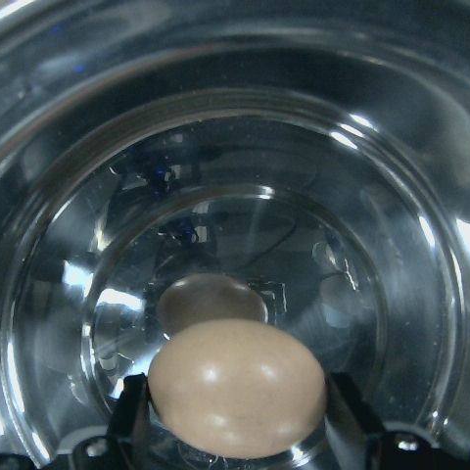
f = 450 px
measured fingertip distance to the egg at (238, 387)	2 cm
